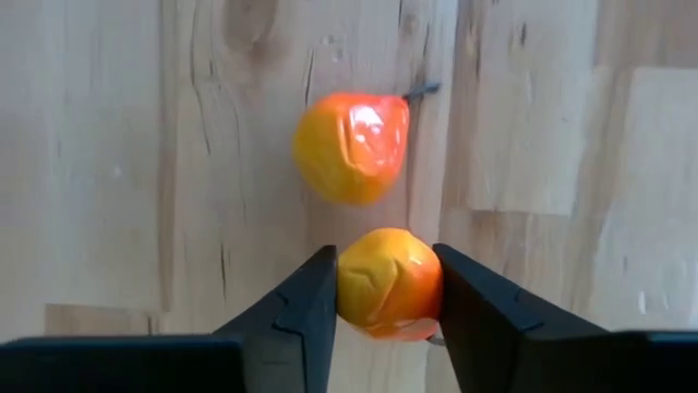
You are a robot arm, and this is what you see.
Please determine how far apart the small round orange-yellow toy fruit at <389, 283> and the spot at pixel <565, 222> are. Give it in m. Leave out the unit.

0.069

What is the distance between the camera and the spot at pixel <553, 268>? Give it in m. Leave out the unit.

0.118

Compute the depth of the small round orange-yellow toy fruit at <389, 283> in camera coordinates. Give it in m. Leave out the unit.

0.089

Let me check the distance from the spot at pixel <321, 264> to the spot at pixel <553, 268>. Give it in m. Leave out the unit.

0.081

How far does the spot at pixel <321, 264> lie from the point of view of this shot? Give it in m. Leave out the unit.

0.088

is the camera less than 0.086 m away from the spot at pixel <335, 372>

No

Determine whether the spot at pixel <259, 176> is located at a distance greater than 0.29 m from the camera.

No

